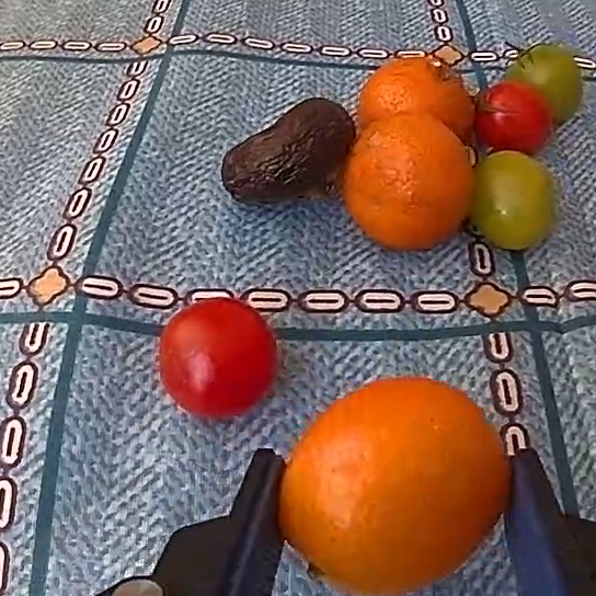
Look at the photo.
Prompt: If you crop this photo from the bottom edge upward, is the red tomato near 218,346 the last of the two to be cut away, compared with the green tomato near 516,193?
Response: no

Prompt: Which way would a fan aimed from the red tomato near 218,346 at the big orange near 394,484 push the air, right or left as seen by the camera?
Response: right

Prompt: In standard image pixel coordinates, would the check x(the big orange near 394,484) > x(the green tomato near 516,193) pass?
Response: no

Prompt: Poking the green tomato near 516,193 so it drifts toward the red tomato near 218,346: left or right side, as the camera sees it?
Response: right

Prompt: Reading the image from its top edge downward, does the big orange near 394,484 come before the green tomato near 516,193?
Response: no

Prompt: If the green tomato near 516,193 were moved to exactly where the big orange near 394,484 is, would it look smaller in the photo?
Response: no

